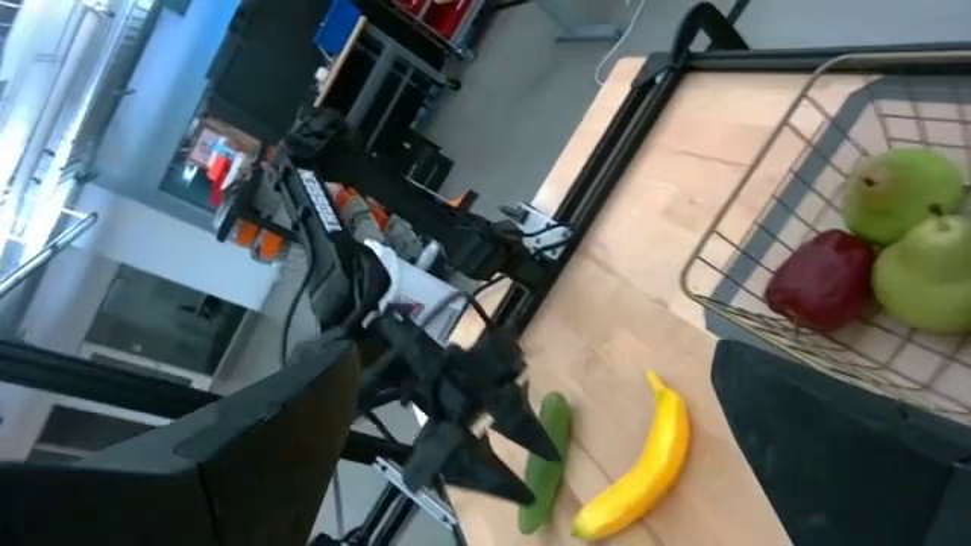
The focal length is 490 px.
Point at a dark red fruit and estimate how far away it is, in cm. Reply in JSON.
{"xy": [817, 290], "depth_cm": 38.3}
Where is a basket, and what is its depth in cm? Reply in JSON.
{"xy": [871, 108], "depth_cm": 46.5}
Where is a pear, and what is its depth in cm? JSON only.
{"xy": [921, 267], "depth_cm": 32.5}
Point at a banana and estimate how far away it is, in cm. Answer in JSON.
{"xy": [628, 499], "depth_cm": 47.2}
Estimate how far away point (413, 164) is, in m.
3.695
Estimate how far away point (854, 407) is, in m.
0.072
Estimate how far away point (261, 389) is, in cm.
7.9
